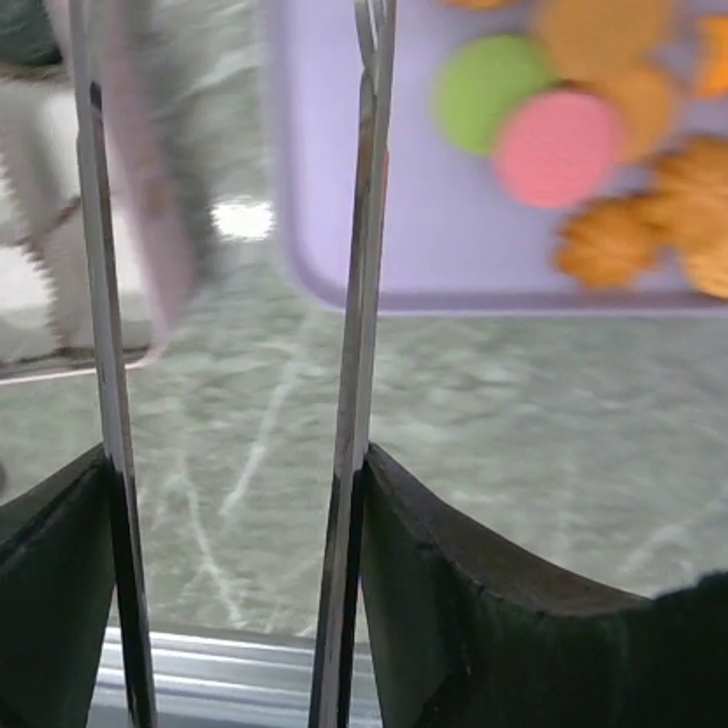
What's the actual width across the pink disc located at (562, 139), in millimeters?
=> A gripper closing on the pink disc located at (562, 139) needs an opening of about 43 millimeters.
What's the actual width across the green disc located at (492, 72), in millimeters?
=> A gripper closing on the green disc located at (492, 72) needs an opening of about 30 millimeters.
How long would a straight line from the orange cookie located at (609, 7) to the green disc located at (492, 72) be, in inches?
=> A straight line from the orange cookie located at (609, 7) to the green disc located at (492, 72) would be 1.7 inches long.
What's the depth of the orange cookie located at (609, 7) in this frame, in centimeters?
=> Relative to the camera, the orange cookie located at (609, 7) sits at a depth of 22.6 centimeters.
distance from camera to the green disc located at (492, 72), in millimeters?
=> The camera sees the green disc located at (492, 72) at a depth of 254 millimeters.
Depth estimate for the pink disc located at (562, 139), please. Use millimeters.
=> From where the picture was taken, the pink disc located at (562, 139) is about 255 millimeters away.
